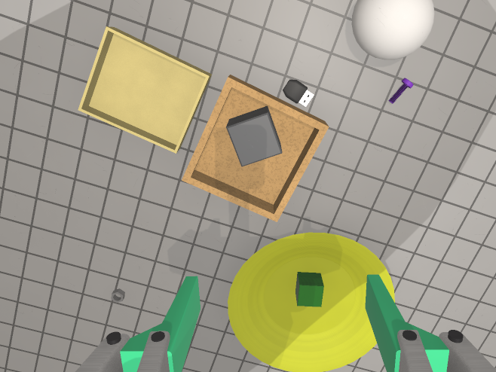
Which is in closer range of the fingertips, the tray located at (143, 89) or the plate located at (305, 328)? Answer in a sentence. That would be the tray.
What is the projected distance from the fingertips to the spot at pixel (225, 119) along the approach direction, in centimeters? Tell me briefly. Around 23.5 cm to go.
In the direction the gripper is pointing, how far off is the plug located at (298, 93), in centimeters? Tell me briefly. 23.2 cm more.
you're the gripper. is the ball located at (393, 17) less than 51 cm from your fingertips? Yes
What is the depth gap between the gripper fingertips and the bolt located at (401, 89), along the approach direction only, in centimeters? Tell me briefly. About 23.6 cm, forward only.
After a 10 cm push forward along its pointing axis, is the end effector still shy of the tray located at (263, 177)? Yes
